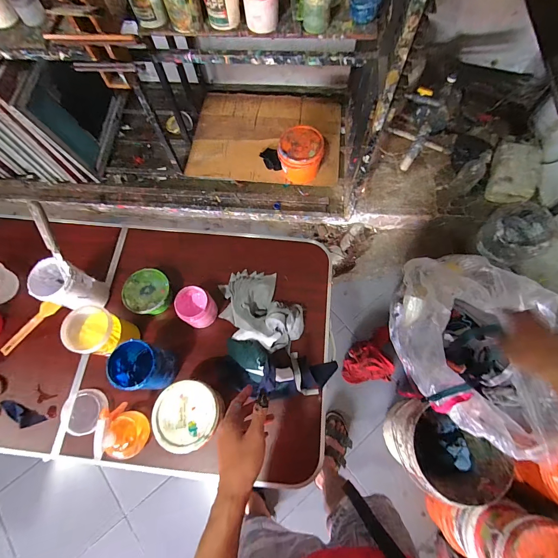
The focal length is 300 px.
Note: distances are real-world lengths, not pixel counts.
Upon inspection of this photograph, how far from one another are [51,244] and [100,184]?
3.893 ft

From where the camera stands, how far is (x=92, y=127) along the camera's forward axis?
166.8cm

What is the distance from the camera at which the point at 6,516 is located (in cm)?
119.1

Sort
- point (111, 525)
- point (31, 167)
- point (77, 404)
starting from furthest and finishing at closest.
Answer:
point (31, 167)
point (111, 525)
point (77, 404)

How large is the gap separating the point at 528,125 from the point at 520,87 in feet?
0.84

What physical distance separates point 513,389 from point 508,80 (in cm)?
126.7

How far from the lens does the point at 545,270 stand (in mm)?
1296

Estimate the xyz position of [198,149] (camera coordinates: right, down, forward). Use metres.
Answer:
(-0.456, -0.736, 1.723)

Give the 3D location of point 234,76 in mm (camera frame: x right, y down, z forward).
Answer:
(-269, -1236, 1852)

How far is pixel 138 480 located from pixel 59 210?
1400 millimetres

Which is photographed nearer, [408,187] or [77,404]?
[77,404]

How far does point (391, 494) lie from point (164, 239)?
49.69 inches

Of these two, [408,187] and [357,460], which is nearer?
[357,460]

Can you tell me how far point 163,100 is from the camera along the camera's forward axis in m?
1.76

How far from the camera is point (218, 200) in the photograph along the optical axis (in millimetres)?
1587

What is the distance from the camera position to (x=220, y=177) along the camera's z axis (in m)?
1.63

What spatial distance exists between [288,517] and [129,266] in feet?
3.67

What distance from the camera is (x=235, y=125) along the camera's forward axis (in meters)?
1.75

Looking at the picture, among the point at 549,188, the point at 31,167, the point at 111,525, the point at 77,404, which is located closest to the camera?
the point at 77,404

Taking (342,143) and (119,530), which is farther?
(342,143)

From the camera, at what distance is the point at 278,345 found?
733mm

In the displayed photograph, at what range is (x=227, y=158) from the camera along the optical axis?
1673 mm

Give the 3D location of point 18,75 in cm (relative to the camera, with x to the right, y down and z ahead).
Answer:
(-104.5, -81.9, 122.1)
